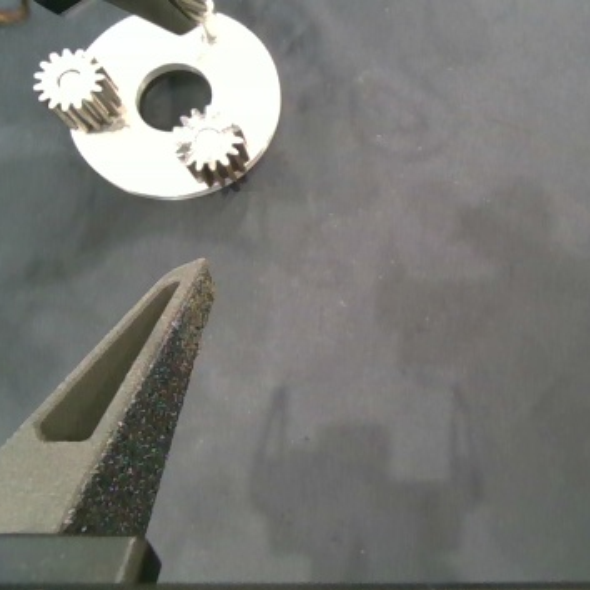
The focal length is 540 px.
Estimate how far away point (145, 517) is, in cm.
8.8
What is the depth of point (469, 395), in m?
0.328
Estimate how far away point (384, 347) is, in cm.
33.3
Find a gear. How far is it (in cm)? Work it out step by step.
Position in the image: (75, 90)
Opposite edges: (57, 112), (100, 69)
Apparent size = sqrt((100 - 57)**2 + (112 - 69)**2) = 61 px
Actual size ~ 3.8 cm
Depth = focal length * actual size / apparent size = 540 * 3.8 / 61 = 33.6 cm
